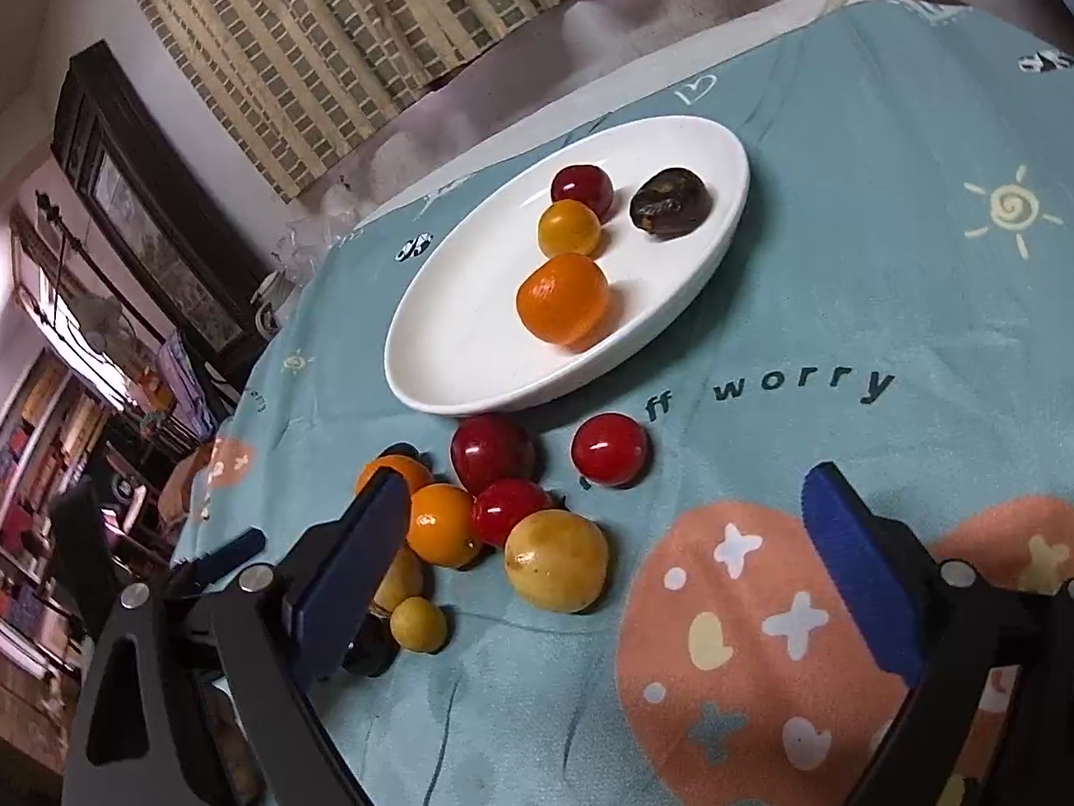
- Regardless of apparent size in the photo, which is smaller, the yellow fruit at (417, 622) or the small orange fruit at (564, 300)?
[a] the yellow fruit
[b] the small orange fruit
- [a]
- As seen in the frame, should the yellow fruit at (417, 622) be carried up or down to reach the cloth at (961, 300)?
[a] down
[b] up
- [b]
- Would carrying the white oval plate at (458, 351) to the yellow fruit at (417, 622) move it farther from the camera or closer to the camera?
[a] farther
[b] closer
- [b]
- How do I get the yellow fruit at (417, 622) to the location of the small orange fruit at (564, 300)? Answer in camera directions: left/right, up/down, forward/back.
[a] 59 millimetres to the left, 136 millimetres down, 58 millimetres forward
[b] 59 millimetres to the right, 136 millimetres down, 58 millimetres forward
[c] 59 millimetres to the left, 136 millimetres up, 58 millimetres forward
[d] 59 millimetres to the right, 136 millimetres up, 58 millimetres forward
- [d]
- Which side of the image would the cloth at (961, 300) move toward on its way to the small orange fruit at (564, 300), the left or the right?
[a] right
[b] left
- [b]
